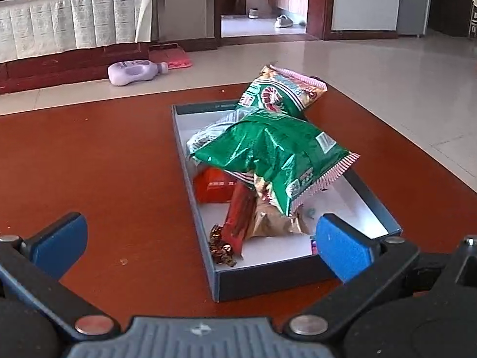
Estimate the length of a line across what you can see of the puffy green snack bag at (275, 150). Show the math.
True size ≈ 7.1 cm
Edges: (254, 184), (296, 118)
Size in the image = √((296 − 254)² + (184 − 118)²) = 78 px
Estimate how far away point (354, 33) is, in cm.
291.5
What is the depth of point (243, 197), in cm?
34.7
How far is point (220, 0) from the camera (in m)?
2.434
